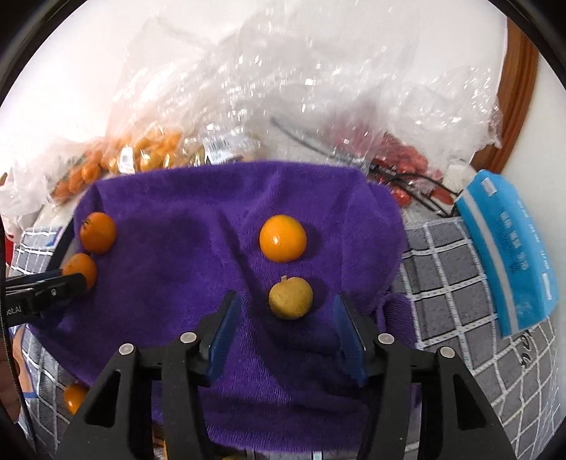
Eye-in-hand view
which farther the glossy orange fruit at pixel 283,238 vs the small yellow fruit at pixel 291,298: The glossy orange fruit.
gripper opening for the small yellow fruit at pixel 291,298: 28 mm.
